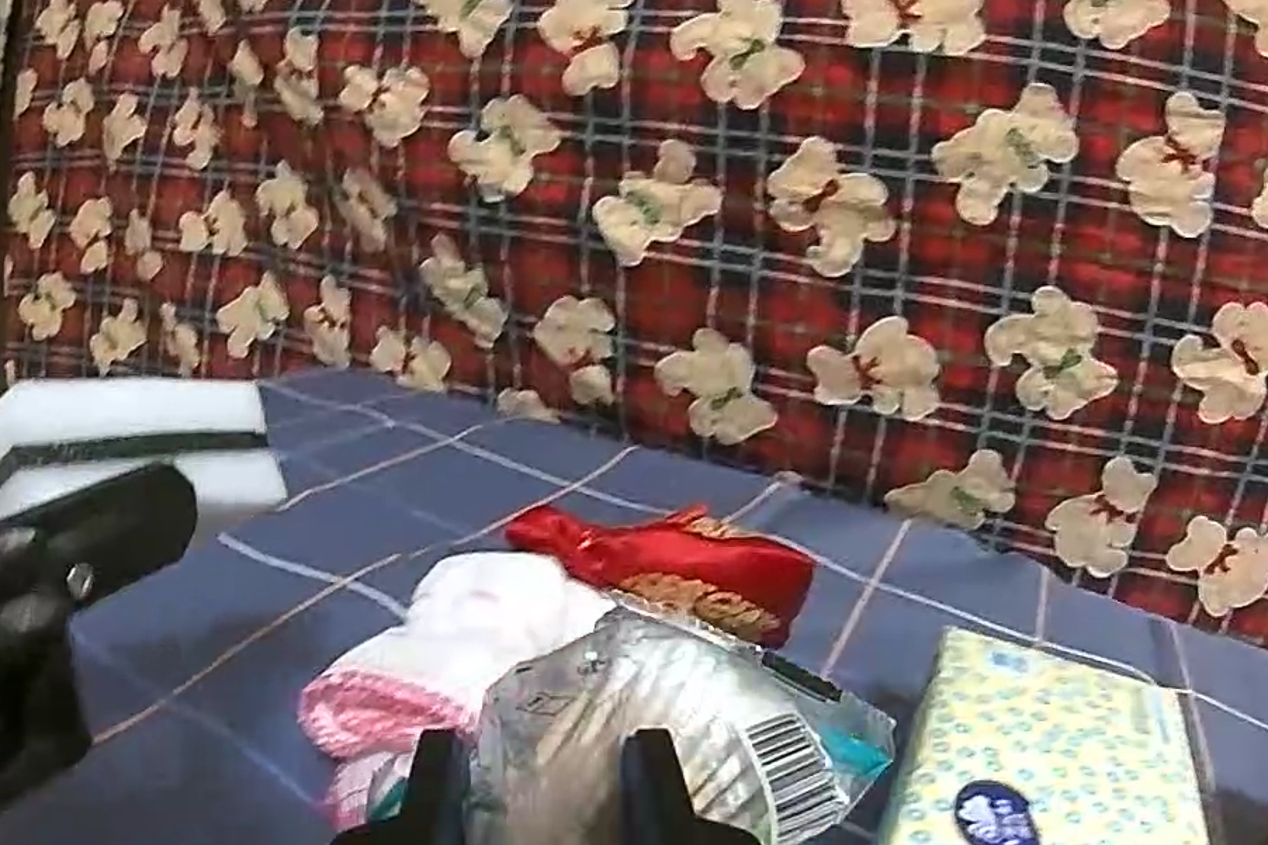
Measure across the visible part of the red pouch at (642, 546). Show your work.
True size ≈ 11.0 cm
Endpoints: (531, 507), (804, 604)
Apparent size = √((804 - 531)² + (604 - 507)²) = 290 px
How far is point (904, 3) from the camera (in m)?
0.362
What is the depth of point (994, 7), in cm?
33.9
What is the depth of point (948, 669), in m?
0.238
